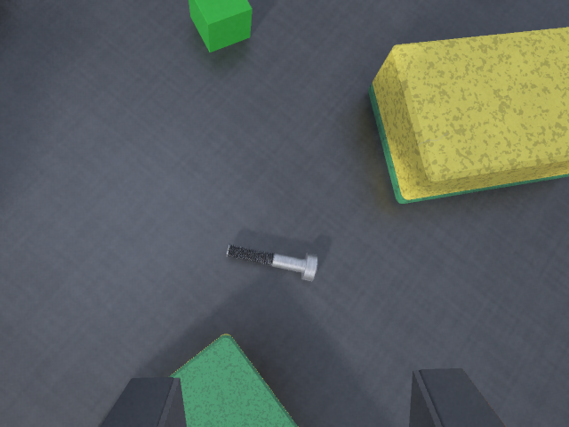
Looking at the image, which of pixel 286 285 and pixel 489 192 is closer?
pixel 286 285

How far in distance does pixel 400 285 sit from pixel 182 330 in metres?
0.096

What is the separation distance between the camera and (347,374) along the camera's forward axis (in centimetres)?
18.8

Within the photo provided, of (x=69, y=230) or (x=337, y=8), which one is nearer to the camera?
(x=69, y=230)

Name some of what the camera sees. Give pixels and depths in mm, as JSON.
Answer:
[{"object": "sponge", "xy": [474, 113], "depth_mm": 184}, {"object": "block", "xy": [221, 21], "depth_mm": 199}, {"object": "bolt", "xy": [279, 261], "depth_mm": 187}]

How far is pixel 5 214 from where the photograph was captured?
0.186 metres

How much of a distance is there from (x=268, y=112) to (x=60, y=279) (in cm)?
11.5

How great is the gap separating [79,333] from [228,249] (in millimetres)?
67

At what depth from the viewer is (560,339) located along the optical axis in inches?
7.99

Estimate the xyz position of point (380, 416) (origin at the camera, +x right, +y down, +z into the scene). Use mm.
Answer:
(39, 83, 185)

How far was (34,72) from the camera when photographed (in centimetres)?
20.3

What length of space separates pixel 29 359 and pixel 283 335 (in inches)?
3.90

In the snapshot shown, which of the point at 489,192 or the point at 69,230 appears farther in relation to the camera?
the point at 489,192

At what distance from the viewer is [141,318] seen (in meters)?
0.183

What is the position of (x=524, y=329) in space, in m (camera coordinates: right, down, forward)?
(0.108, 0.052, 0.202)

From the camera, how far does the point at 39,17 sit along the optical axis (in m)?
0.210

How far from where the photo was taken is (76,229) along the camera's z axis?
0.188 metres

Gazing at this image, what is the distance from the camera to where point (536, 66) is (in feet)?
0.635
